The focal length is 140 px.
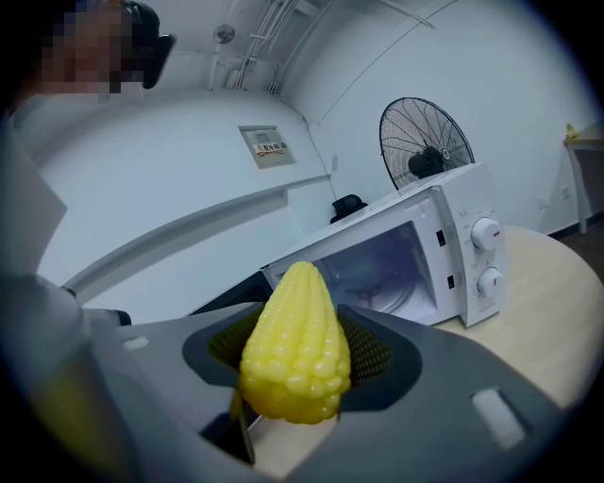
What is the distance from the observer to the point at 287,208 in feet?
4.469

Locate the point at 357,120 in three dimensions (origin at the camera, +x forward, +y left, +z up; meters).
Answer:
(1.159, -0.554, 1.192)

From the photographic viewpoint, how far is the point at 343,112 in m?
1.206

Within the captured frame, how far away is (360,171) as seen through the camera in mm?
1413

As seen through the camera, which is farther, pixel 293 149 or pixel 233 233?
pixel 293 149

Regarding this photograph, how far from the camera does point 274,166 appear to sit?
4.111 feet

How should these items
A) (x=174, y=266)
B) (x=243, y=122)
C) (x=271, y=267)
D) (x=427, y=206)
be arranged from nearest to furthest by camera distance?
(x=427, y=206)
(x=271, y=267)
(x=174, y=266)
(x=243, y=122)

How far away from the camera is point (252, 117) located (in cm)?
122.5

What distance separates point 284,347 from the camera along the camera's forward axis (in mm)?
58

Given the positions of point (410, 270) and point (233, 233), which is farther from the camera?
point (233, 233)

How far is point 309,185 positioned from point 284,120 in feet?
3.064

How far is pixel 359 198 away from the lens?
4.803 feet

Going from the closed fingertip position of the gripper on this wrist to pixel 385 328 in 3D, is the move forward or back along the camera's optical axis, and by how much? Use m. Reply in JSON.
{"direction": "back", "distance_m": 0.052}

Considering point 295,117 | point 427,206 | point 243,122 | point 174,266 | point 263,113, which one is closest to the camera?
point 427,206

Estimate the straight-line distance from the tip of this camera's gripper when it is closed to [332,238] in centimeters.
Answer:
14.3

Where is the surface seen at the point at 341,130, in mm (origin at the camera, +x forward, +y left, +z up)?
(1335, -425, 1181)

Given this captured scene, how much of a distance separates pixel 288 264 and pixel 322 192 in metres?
1.359

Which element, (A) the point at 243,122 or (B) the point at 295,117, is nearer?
(A) the point at 243,122

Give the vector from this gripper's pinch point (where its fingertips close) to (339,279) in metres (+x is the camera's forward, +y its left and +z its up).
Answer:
(0.420, -0.147, -0.110)

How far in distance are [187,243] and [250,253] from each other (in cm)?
47.6

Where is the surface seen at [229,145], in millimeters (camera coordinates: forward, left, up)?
(1034, 632, 794)

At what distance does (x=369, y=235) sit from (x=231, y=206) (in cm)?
110.3

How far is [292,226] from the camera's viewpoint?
1.339 metres

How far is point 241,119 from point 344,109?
1.088 m

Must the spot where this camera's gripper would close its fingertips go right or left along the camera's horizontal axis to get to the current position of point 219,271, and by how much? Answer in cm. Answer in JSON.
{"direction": "left", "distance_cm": 59.5}

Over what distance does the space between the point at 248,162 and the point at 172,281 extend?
108.5 centimetres

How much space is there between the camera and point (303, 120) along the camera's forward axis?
5.225ft
